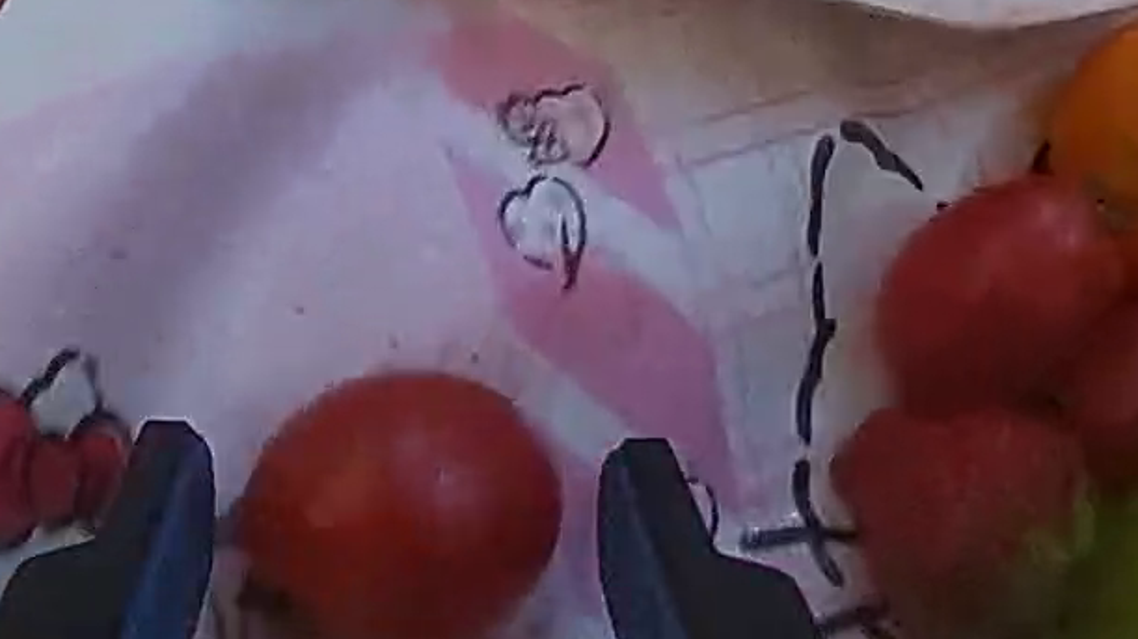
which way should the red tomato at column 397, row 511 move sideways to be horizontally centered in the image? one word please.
right
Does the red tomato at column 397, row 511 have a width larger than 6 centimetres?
no
